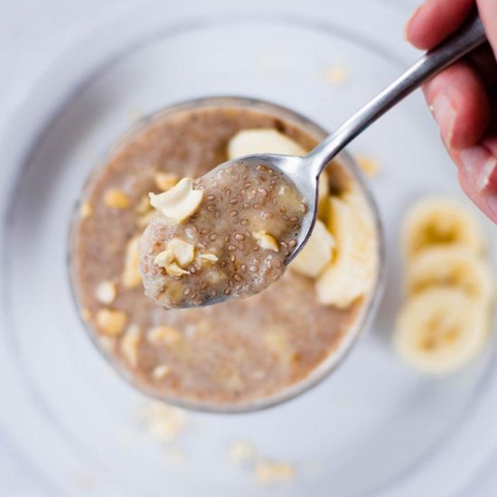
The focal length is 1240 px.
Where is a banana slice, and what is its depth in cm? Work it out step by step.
Position in the image: (347, 257)
Edges: (342, 307), (351, 205)
Apparent size = sqrt((351 - 342)^2 + (307 - 205)^2) = 102 px
Real size ≈ 2.9 cm
Depth = focal length * real size / apparent size = 1240 * 2.9 / 102 = 35.3 cm
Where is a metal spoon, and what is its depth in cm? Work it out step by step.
Position in the image: (362, 119)
Edges: (286, 258), (480, 22)
Apparent size = sqrt((480 - 286)^2 + (258 - 22)^2) = 306 px
Real size ≈ 7.8 cm
Depth = focal length * real size / apparent size = 1240 * 7.8 / 306 = 31.6 cm
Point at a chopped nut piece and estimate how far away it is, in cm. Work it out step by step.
Position in the image: (178, 201)
Edges: (155, 208), (202, 192)
Apparent size = sqrt((202 - 155)^2 + (208 - 192)^2) = 50 px
Real size ≈ 1.2 cm
Depth = focal length * real size / apparent size = 1240 * 1.2 / 50 = 29.8 cm
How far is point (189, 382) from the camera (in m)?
0.362
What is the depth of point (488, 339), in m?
0.381
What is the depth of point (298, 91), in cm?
38.0
